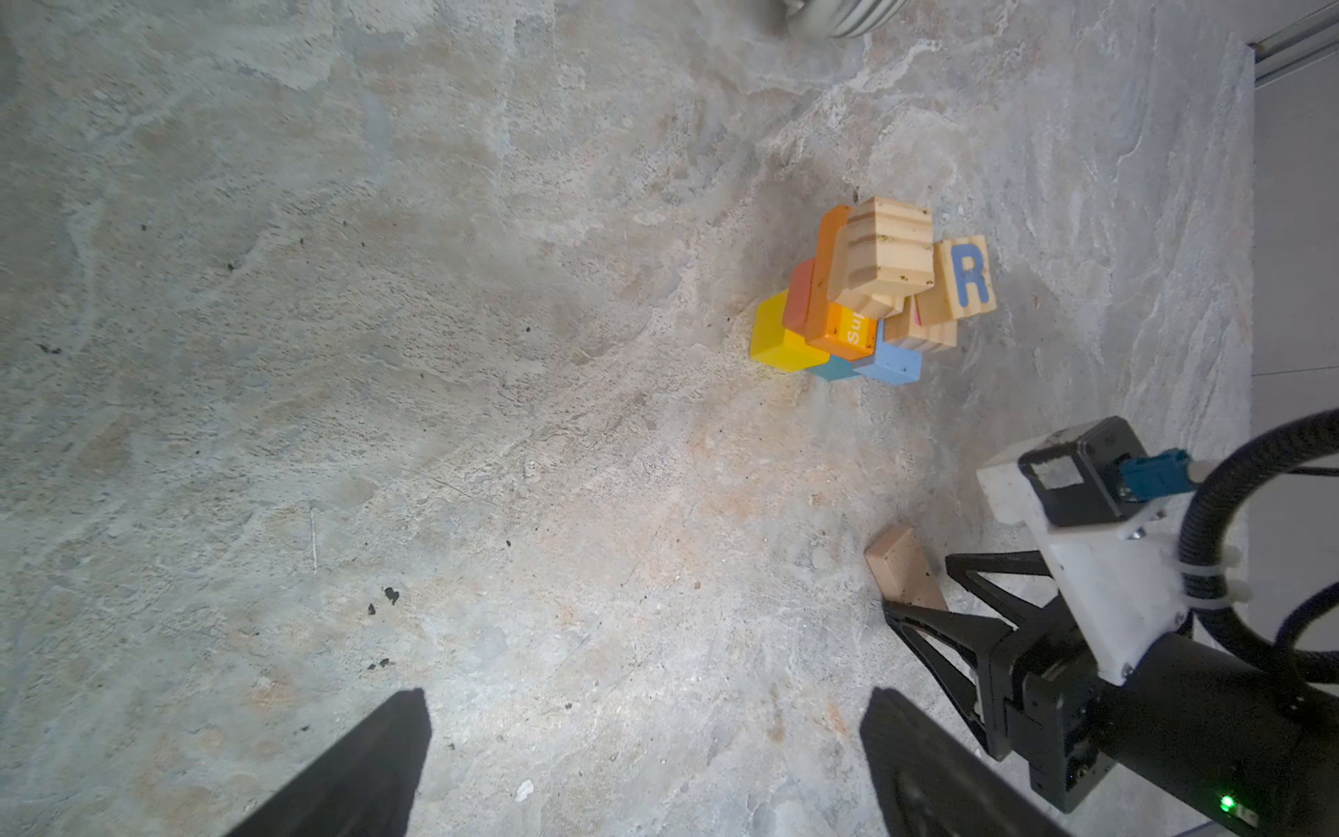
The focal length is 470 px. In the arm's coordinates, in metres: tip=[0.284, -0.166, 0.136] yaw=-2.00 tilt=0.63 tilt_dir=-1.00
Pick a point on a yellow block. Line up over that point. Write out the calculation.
Yellow block: at (778, 350)
Where the gripper would land: (538, 580)
Error right in the picture ~ 0.116 m
Error up in the picture ~ 0.104 m
Picture right, in the arm's axes = (cos(yaw), sin(yaw)) = (cos(-2.00), sin(-2.00)) = (-0.416, -0.909)
Picture up, in the arm's axes = (-sin(yaw), cos(yaw)) = (0.909, -0.416)
Move = error right * picture right + error up * picture up = 0.116 * (-0.416, -0.909) + 0.104 * (0.909, -0.416) = (0.046, -0.149) m
Target = tip + move = (0.284, -0.166) + (0.046, -0.149) = (0.330, -0.315) m
Length of the move = sqrt(0.046**2 + (-0.149)**2) = 0.156 m
Lined up already (within 0.02 m)? 0.156 >= 0.02, so no
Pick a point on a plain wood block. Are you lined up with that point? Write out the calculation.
Plain wood block: at (895, 556)
Where the gripper would land: (538, 580)
Error right in the picture ~ 0.212 m
Error up in the picture ~ -0.002 m
Picture right, in the arm's axes = (cos(yaw), sin(yaw)) = (cos(-2.00), sin(-2.00)) = (-0.416, -0.909)
Picture up, in the arm's axes = (-sin(yaw), cos(yaw)) = (0.909, -0.416)
Move = error right * picture right + error up * picture up = 0.212 * (-0.416, -0.909) + (-0.002) * (0.909, -0.416) = (-0.090, -0.192) m
Target = tip + move = (0.284, -0.166) + (-0.090, -0.192) = (0.194, -0.358) m
Length of the move = sqrt((-0.090)**2 + (-0.192)**2) = 0.212 m
Lined up (within 0.02 m)? 0.212 >= 0.02, so no
